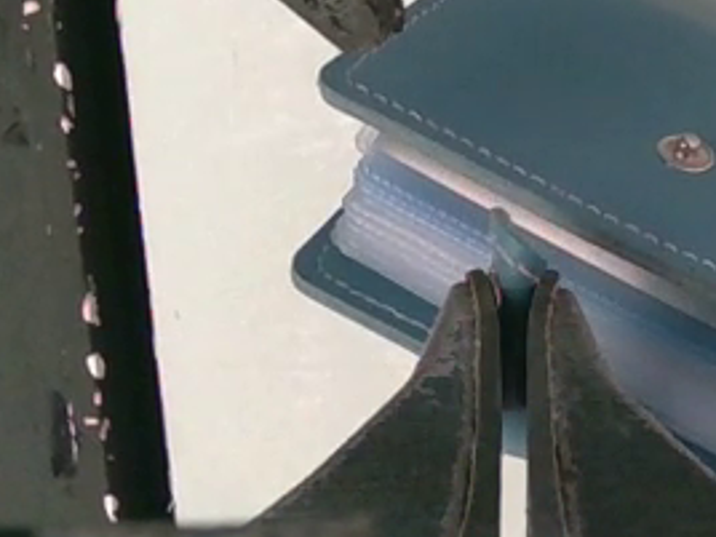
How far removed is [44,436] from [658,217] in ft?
0.588

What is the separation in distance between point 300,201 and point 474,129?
93 mm

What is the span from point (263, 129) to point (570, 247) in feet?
0.363

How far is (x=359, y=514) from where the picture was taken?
0.082 meters

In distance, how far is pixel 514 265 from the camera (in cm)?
14.5

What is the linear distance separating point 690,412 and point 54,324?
6.59 inches

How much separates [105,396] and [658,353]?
156mm

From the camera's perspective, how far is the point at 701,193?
16.1cm

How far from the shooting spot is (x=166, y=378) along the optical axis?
27.3 centimetres

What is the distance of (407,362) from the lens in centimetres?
24.7

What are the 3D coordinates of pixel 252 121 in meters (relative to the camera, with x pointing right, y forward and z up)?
(-0.022, 0.255, 0.032)

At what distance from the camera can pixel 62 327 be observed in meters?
0.281

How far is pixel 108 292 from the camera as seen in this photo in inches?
10.90

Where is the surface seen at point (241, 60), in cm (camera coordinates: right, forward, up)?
(-2.4, 25.4, 4.6)

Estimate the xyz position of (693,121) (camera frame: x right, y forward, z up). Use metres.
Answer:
(0.052, 0.173, 0.023)

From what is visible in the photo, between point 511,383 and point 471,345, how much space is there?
0.036 ft

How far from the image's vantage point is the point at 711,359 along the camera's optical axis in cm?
15.7

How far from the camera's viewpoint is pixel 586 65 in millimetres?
181
